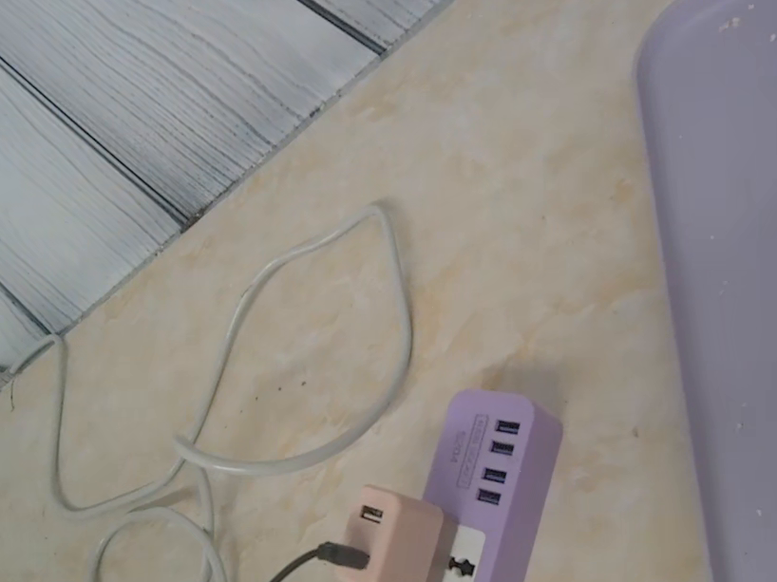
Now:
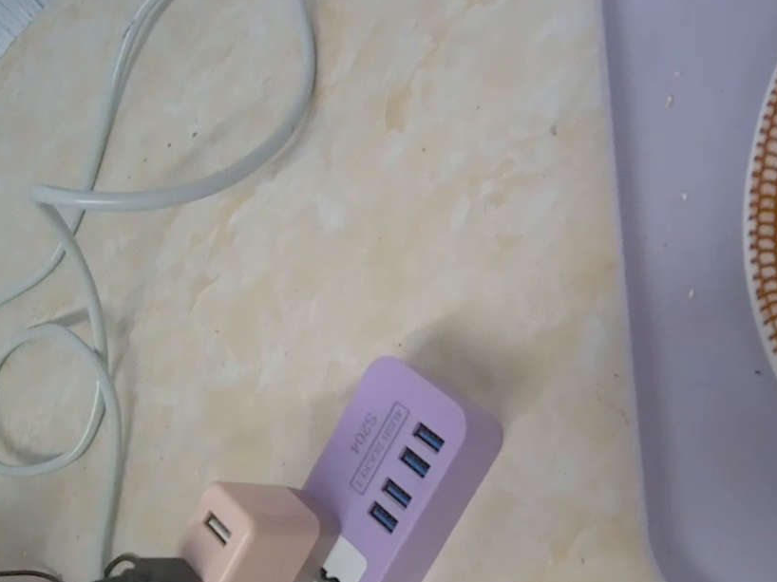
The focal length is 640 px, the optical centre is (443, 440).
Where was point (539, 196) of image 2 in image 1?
[626, 487]
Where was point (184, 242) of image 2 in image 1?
[294, 478]
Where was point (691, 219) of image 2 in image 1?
[767, 533]
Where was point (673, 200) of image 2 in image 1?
[750, 513]
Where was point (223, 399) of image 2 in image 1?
out of view
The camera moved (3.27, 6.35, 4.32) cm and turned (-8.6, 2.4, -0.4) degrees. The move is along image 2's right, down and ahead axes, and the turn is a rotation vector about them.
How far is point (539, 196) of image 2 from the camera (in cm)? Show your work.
Match in image 1: (626, 487)
Lens distortion: small, but non-square pixels can throw off triangulation
Estimated depth ≈ 24.2 cm
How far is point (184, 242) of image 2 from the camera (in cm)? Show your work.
Match in image 1: (294, 478)
Lens distortion: small, but non-square pixels can throw off triangulation
Estimated depth ≈ 35.3 cm
